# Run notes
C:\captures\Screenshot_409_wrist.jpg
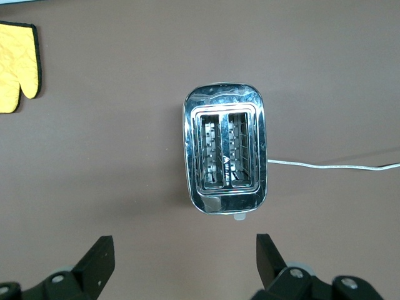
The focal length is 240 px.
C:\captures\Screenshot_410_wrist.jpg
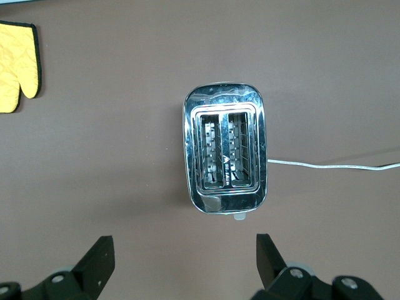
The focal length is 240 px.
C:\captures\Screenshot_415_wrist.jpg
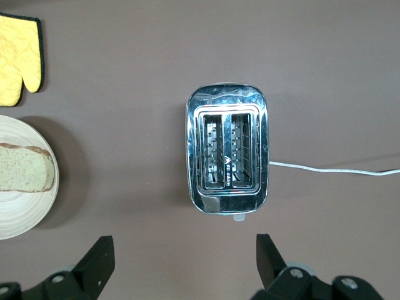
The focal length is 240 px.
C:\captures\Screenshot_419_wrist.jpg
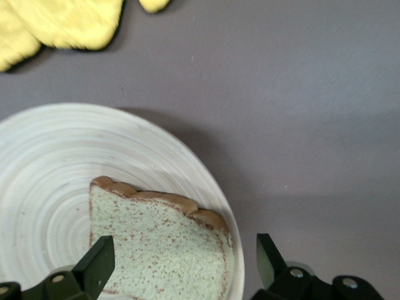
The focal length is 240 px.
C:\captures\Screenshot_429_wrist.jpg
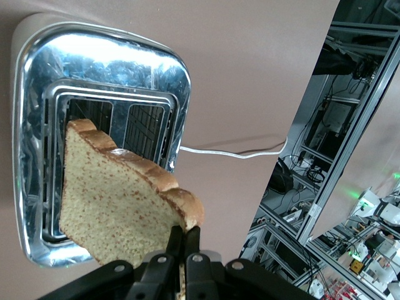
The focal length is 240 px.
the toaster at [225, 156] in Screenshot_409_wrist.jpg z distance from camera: 0.457 metres
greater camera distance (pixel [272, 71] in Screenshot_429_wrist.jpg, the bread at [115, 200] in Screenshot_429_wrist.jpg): Pixel [272, 71] in Screenshot_429_wrist.jpg
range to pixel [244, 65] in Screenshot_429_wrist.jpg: 0.510 metres
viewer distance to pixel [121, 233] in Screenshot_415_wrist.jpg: 0.651 metres
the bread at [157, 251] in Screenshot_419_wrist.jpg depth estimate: 0.212 metres
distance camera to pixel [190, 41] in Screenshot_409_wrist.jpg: 0.605 metres
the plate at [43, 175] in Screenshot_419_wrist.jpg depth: 0.231 metres
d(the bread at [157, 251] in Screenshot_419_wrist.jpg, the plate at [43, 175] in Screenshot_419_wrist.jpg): 0.131 metres
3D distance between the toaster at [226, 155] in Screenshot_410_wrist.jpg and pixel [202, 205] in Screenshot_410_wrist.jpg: 0.105 metres
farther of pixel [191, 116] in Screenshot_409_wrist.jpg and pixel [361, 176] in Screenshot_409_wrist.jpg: Pixel [361, 176] in Screenshot_409_wrist.jpg
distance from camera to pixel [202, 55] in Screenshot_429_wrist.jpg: 0.441 metres
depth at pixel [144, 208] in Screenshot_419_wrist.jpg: 0.205 metres
